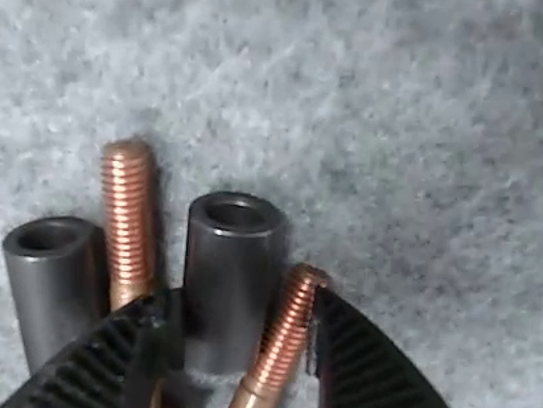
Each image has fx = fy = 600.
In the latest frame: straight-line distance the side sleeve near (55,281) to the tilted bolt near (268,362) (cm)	4.7
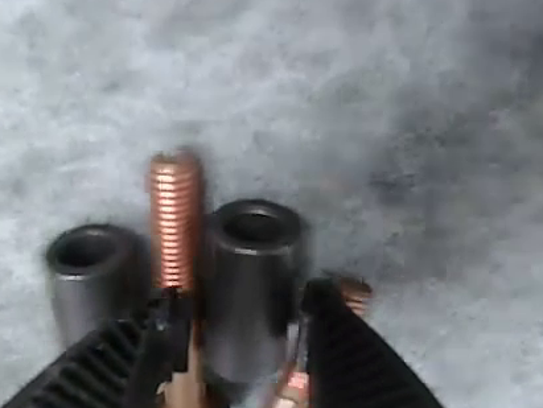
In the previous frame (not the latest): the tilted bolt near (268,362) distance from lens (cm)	12.5
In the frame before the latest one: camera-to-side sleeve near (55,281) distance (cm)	10.9
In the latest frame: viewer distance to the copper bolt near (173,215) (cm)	11.0
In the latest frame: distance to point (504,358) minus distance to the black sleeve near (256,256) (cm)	3.4
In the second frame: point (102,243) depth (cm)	11.5
